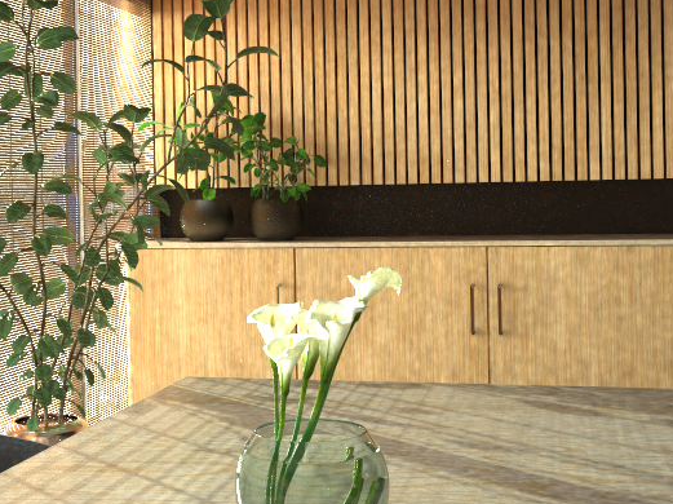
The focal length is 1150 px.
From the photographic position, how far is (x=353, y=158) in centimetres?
801

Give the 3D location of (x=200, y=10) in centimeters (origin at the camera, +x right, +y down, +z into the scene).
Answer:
(-98, -174, 815)

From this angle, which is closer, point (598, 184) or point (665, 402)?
point (665, 402)

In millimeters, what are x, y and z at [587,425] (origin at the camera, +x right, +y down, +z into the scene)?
(715, 497, 3382)

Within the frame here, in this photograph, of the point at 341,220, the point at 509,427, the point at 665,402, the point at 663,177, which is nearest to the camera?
the point at 509,427

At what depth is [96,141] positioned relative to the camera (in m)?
7.22

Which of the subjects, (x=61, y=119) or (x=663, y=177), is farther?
(x=663, y=177)

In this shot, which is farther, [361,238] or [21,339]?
[361,238]

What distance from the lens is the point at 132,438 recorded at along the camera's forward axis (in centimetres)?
323

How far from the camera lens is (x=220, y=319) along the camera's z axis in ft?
25.0

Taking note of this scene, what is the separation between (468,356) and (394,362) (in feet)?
1.54

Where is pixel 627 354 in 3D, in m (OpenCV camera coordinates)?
(1.76, 0.62, 7.16)

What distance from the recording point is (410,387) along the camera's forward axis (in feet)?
13.3

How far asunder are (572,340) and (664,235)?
0.98 m

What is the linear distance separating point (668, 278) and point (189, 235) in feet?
10.2

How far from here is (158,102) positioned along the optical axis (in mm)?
8258

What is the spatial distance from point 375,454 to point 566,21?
6038 millimetres

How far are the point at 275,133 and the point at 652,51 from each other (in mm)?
2581

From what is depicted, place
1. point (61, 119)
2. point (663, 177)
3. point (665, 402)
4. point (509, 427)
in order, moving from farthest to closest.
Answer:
point (663, 177), point (61, 119), point (665, 402), point (509, 427)

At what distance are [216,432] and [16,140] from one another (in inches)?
131

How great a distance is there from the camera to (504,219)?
316 inches

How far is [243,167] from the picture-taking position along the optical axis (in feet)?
26.8

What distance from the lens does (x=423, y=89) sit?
311 inches
